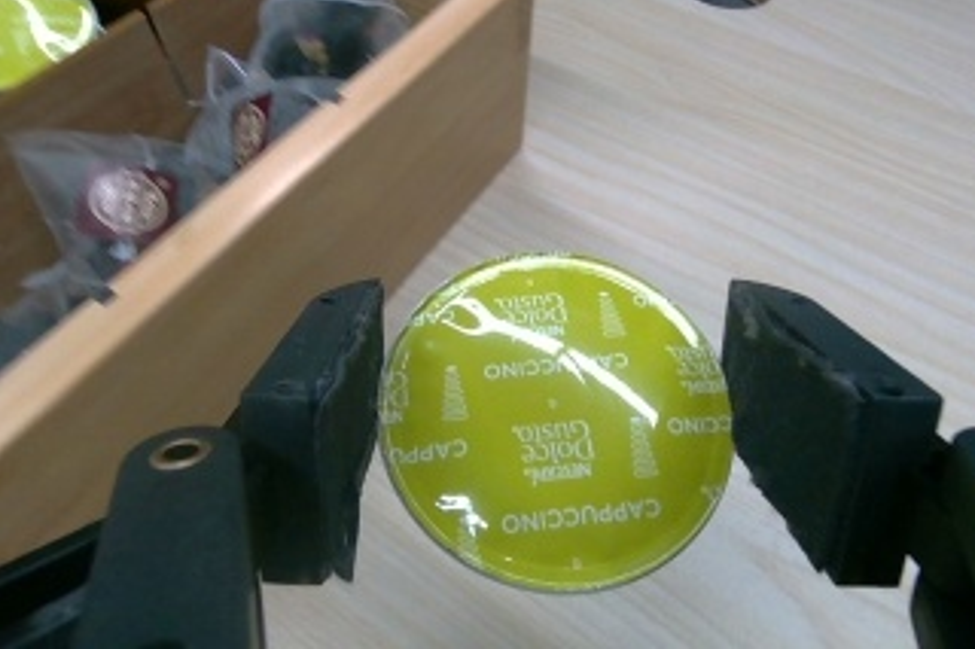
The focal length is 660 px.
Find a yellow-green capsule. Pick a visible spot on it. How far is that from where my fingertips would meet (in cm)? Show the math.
Where the fingertips would meet: at (547, 321), depth ~ 11.2 cm
Yellow-green capsule: at (553, 422), depth ~ 8.6 cm
Forward = object depth - fingertip depth = 8.6 - 11.2 = -2.6 cm
Right of the fingertips ~ -0.1 cm
Down from the fingertips ~ 1.1 cm
Straight-line distance = sqrt(forward**2 + right**2 + down**2) = sqrt((-2.6)**2 + (-0.1)**2 + 1.1**2) = 2.8 cm
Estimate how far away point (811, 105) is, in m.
0.28
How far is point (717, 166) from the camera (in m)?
0.26
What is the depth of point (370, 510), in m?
0.18
